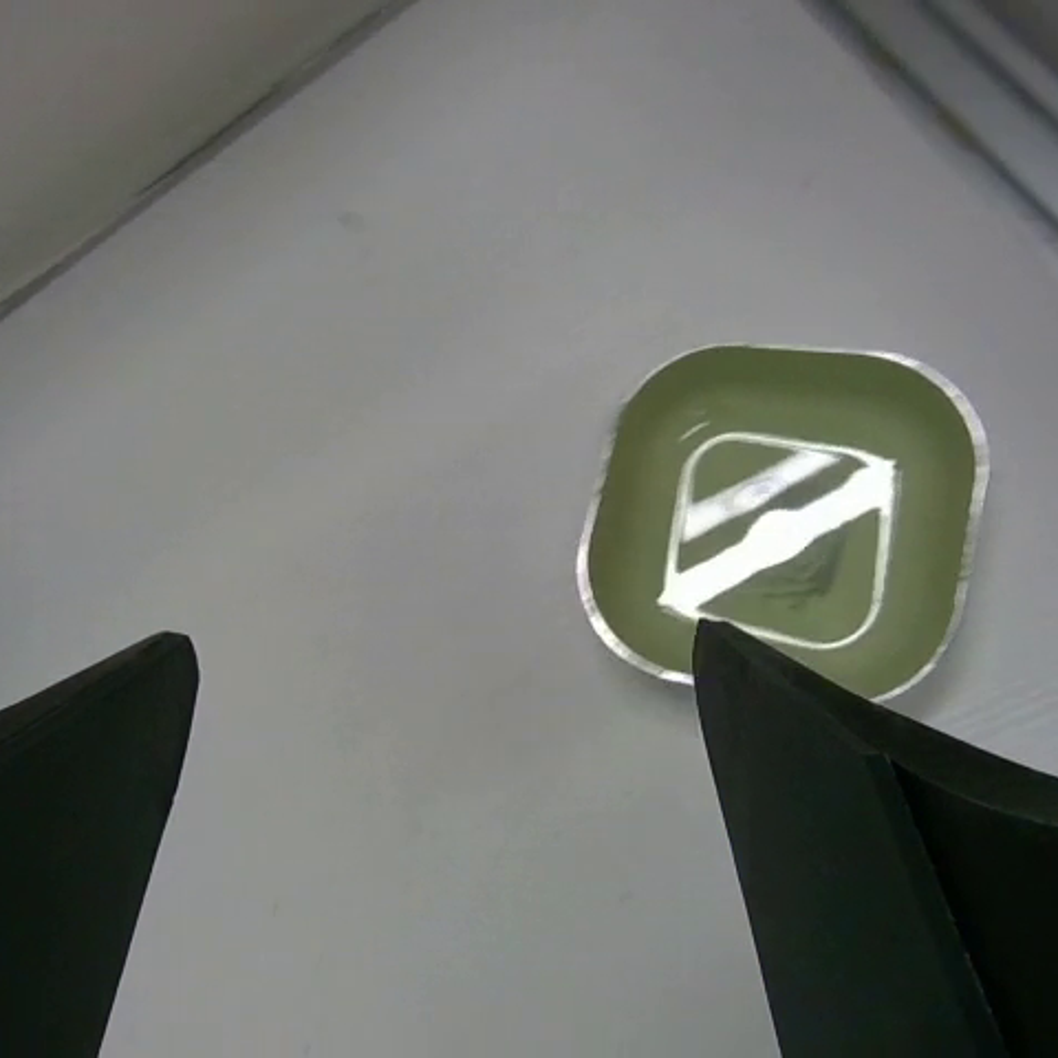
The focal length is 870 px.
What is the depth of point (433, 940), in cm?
37.9
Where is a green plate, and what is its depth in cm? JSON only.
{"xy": [790, 494], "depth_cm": 36.7}
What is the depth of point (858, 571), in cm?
34.9
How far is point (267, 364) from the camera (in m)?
0.507
